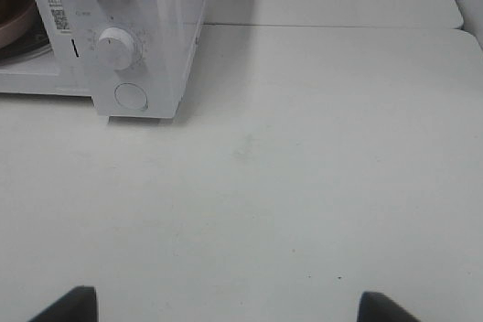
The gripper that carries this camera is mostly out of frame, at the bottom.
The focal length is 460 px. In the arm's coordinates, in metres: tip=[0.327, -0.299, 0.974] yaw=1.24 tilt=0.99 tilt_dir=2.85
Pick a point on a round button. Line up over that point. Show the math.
Round button: at (130, 95)
Where the gripper would land: below the picture
Offset right in the picture ≈ -0.116 m
Offset up in the picture ≈ 0.349 m
Picture right, in the arm's axes = (cos(yaw), sin(yaw)) = (cos(1.24), sin(1.24)) = (0.325, 0.946)
Picture up, in the arm's axes = (-sin(yaw), cos(yaw)) = (-0.946, 0.325)
Move = offset right × picture right + offset up × picture up = -0.116 × (0.325, 0.946) + 0.349 × (-0.946, 0.325) = (-0.368, 0.004) m
Target = tip + move = (0.327, -0.299) + (-0.368, 0.004) = (-0.041, -0.295) m
Length of the move = √((-0.368)² + 0.004²) = 0.368 m
Lined up before moving (within 0.02 m)? 0.368 ≥ 0.02, so no
